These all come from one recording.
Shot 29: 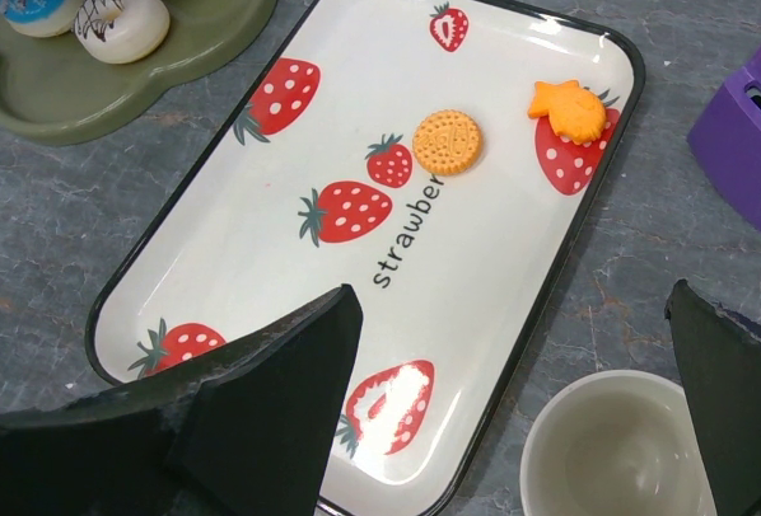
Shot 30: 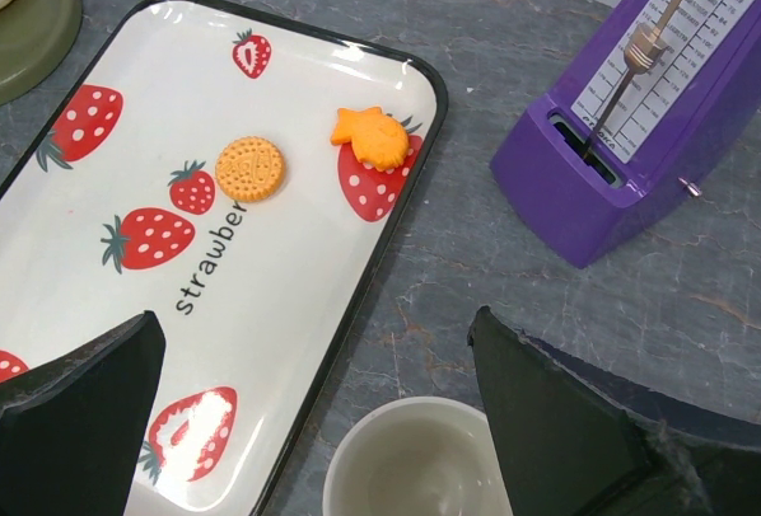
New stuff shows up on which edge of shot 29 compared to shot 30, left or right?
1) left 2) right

1

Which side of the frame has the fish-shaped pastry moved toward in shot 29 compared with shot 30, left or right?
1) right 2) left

1

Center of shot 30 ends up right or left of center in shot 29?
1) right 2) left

1

